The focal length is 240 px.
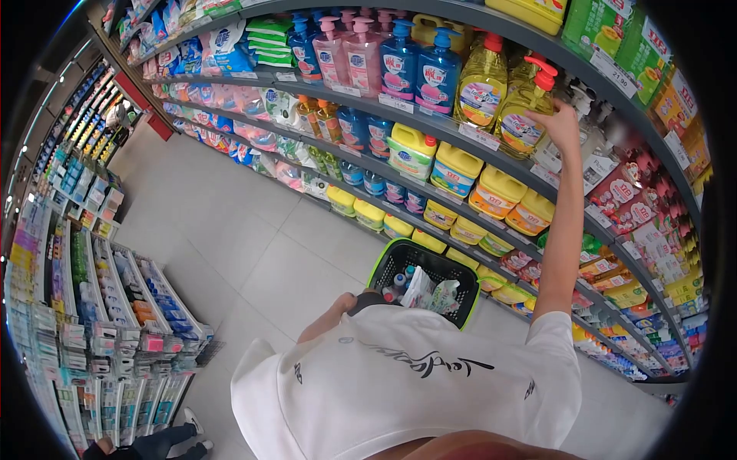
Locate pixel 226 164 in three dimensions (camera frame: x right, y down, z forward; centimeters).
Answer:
(-121.9, -65.9, 186.1)

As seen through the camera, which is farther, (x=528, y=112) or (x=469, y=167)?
(x=469, y=167)

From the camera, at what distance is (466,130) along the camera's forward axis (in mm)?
477

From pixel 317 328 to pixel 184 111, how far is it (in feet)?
8.502

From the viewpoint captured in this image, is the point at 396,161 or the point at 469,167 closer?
the point at 469,167

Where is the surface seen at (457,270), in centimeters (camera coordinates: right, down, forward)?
(52.9, 18.5, 117.5)

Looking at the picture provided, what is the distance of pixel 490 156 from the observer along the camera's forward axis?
19.41 inches

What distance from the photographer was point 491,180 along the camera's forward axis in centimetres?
60.1

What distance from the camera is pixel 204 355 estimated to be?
1.450m

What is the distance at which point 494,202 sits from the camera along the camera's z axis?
2.150ft

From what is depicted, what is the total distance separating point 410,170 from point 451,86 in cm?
37.4

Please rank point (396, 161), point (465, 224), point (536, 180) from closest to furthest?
point (536, 180)
point (396, 161)
point (465, 224)

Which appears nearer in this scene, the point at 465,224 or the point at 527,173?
the point at 527,173

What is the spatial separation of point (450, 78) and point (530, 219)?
51.2 cm

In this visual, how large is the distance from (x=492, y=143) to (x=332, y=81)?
472mm

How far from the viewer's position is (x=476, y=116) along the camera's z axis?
44.3 cm

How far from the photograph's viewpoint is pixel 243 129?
1.342 meters

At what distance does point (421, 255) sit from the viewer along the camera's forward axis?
1.287 metres

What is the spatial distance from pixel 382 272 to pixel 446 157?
732 mm

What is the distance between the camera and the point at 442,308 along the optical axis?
3.666ft

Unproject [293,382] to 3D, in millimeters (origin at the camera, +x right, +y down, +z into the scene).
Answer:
(-69, 155, 206)

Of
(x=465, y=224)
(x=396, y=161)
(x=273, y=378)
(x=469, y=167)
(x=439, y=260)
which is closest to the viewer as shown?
(x=273, y=378)

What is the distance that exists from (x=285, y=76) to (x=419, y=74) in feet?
1.559
